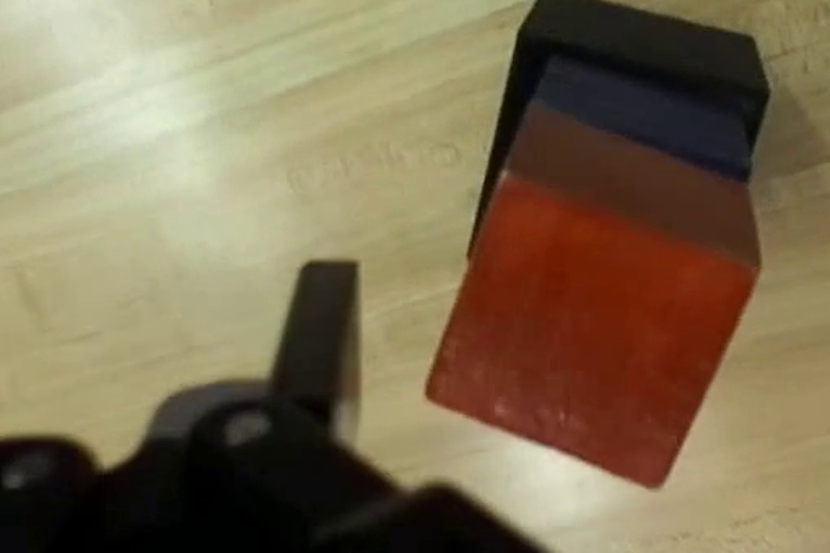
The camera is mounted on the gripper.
Say the orange block located at (609, 278) is blown rightward. Does it drift toward the edge or the middle of the image?
(1) the middle
(2) the edge
2

After spinning the image half a turn, is the orange block located at (609, 278) on the left-hand side?
(1) yes
(2) no
1

